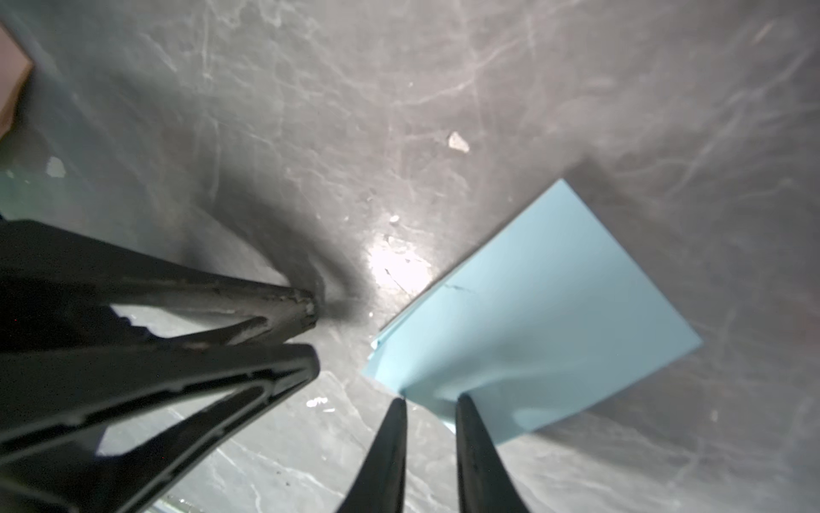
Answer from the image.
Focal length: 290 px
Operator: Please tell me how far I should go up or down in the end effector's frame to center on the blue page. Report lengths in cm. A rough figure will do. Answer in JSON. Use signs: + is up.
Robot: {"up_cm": 3}
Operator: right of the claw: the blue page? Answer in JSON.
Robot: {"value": true}
